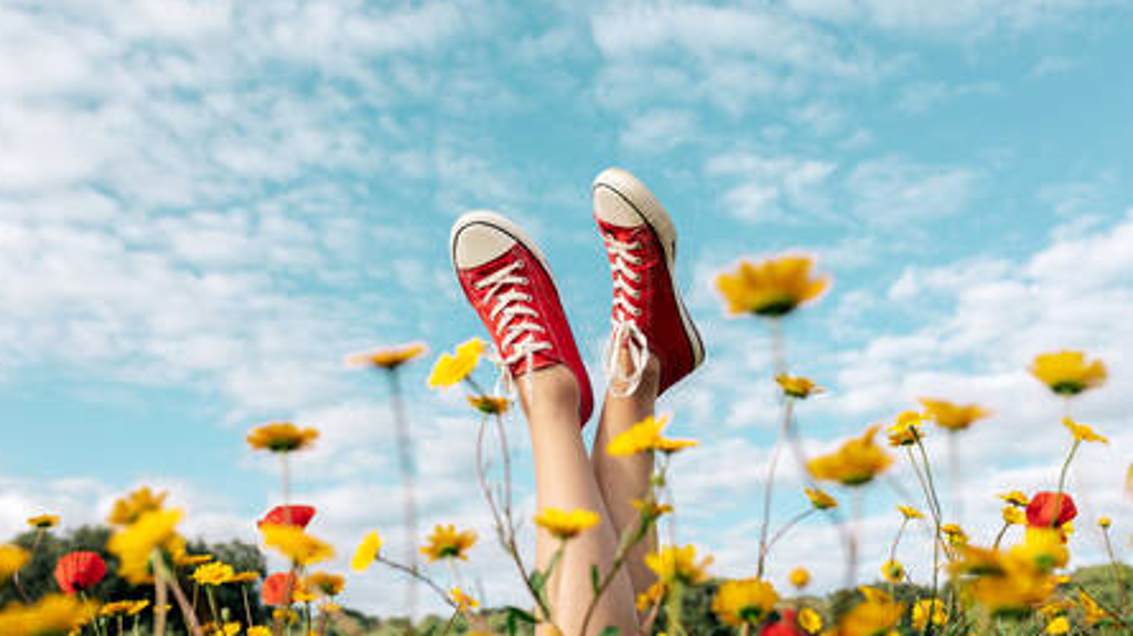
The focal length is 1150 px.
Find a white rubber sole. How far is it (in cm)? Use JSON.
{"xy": [660, 232], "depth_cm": 109.0}
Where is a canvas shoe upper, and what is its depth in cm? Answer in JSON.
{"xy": [642, 286], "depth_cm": 108.5}
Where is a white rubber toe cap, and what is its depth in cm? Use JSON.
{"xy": [487, 240], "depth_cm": 108.2}
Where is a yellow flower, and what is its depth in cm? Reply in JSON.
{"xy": [1004, 578], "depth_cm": 50.8}
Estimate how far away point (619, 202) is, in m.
1.088
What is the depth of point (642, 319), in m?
1.079
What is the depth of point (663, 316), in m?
1.088
